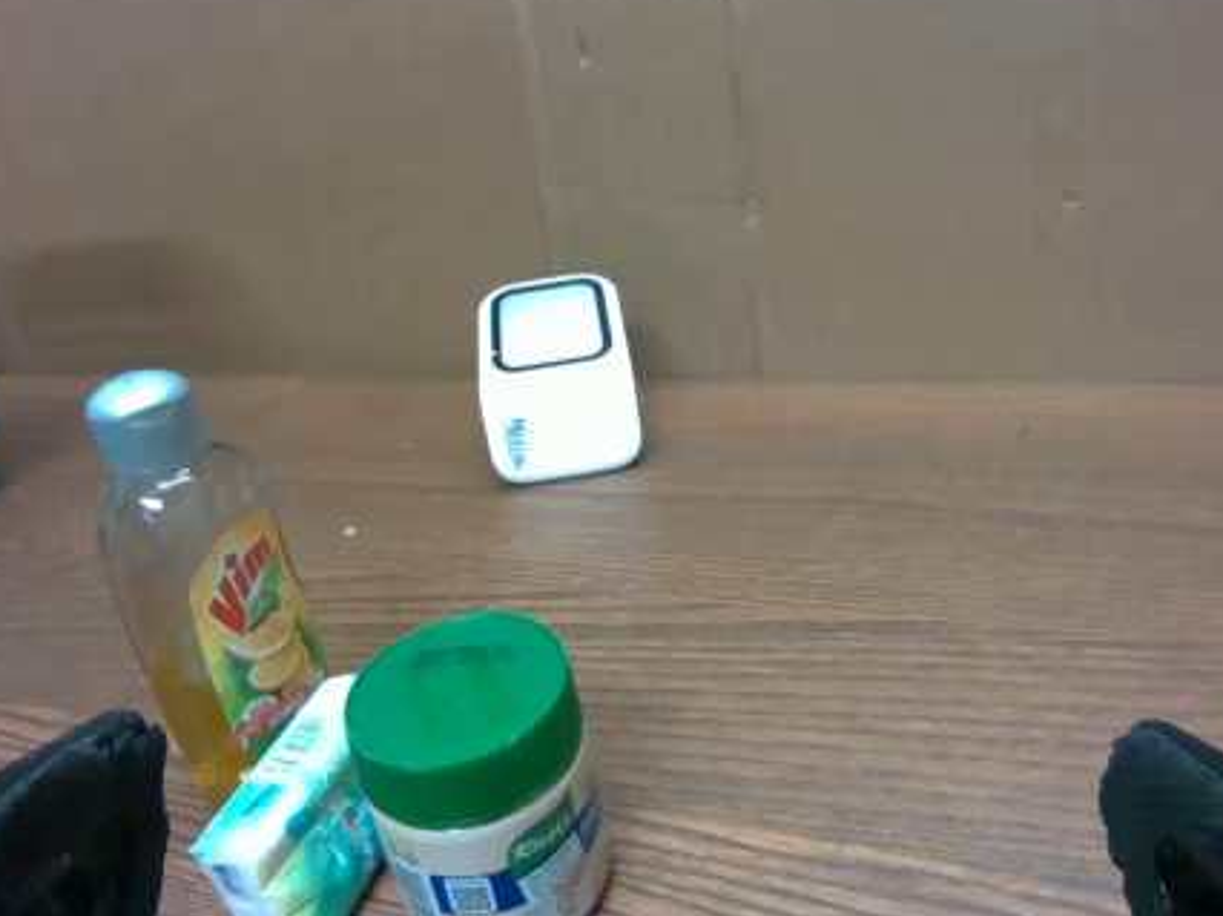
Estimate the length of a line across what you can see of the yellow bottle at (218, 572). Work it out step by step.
Physical size ≈ 6.0 cm
Edges: (118, 606), (286, 549)
Size in the image = √((286 - 118)² + (606 - 549)²) = 177 px
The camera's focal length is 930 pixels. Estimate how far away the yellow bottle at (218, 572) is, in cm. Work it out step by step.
Depth = focal length × physical size / size in the image = 930 × 6.0 / 177 = 31.5 cm
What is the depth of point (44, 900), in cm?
7.8
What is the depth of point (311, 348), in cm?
77.8
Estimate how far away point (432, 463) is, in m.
0.602
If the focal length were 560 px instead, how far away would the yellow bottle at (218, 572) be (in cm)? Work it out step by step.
Depth = focal length × physical size / size in the image = 560 × 6.0 / 177 = 19.0 cm
